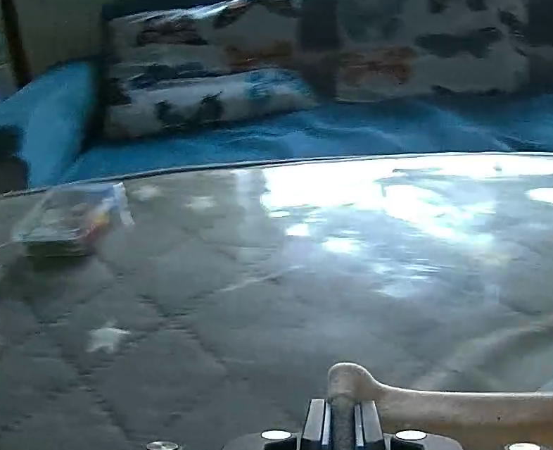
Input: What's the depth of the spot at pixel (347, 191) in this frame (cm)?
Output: 35.6cm.
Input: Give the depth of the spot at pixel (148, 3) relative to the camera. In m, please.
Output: 1.599m.
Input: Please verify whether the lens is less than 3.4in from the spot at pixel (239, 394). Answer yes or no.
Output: No.
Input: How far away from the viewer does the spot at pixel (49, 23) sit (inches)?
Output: 66.3in.
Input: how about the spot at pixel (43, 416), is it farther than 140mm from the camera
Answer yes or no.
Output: Yes.
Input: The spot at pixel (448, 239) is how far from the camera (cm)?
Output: 29.7cm.
